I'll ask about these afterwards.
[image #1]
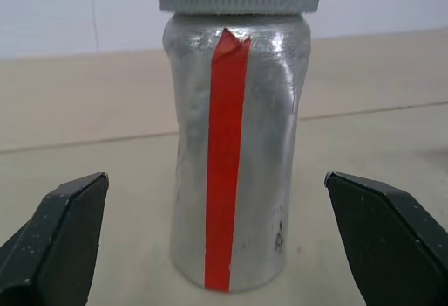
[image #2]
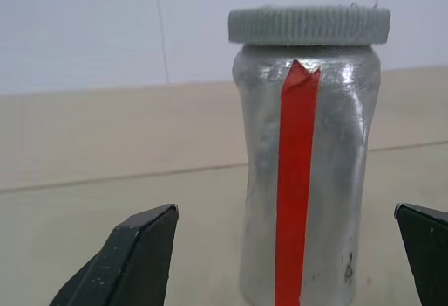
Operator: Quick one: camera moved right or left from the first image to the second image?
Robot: left
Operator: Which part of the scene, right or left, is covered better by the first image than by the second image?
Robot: right
